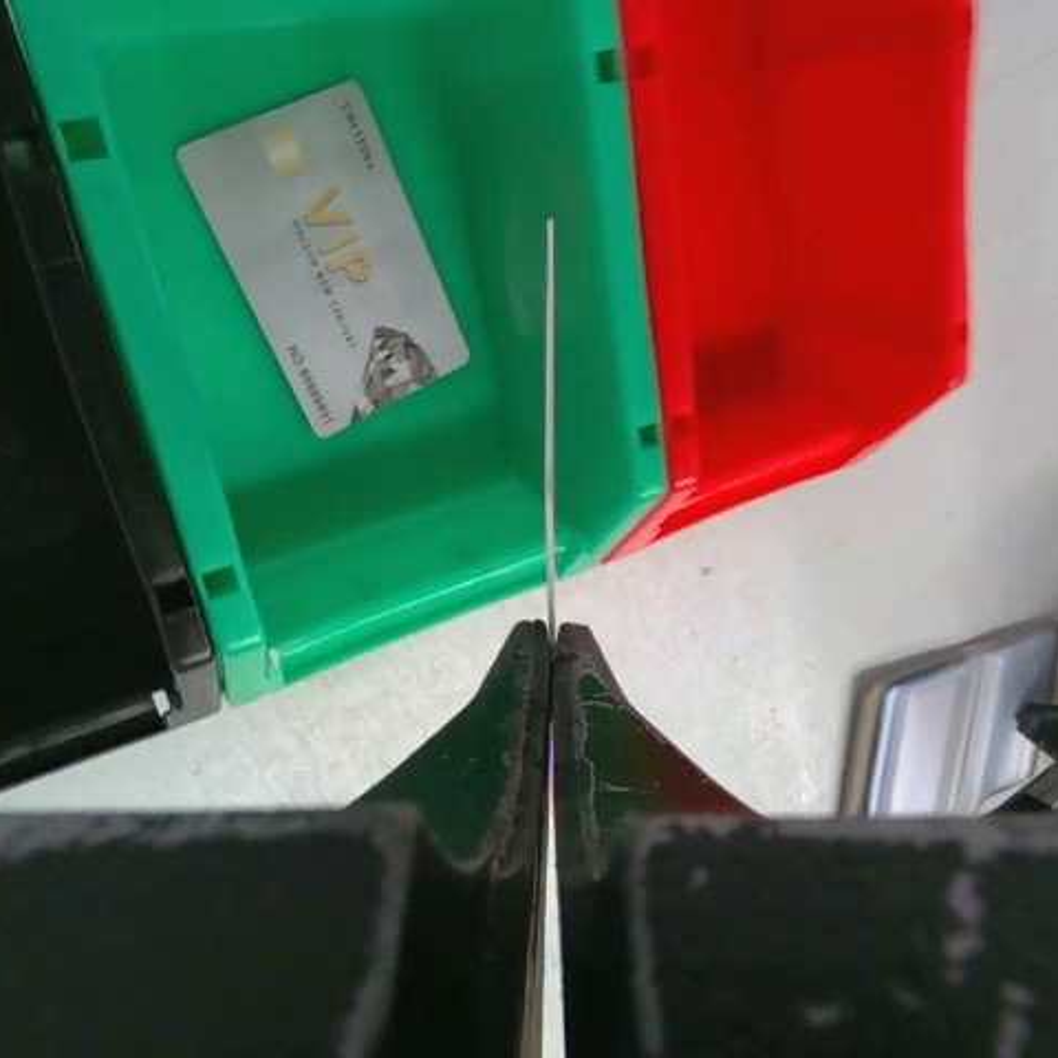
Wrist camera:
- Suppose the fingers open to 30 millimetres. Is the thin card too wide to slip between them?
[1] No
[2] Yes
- 2
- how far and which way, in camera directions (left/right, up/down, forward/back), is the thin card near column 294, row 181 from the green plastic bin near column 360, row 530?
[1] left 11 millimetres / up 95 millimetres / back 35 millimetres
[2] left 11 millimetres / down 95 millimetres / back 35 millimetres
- 1
